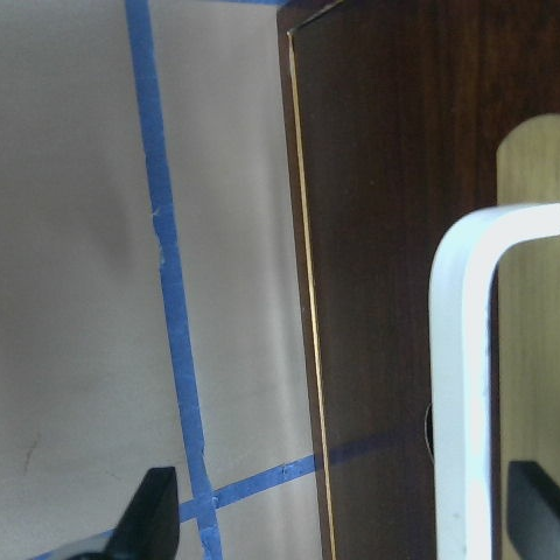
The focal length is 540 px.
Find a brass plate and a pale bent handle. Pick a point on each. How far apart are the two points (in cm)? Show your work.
Brass plate: pixel (550, 303), depth ≈ 13.5 cm
Pale bent handle: pixel (463, 385), depth ≈ 12.4 cm
Offset across the image ≈ 3.1 cm
Depth offset = 13.5 - 12.4 = 1.1 cm
Distance = √(offset across the image² + depth offset²) = √(3.1² + 1.1²) = 3.3 cm
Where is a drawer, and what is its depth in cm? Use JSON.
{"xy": [389, 233], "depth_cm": 20.5}
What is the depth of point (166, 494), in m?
0.134
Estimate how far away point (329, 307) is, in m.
0.257
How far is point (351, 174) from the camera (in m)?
0.221
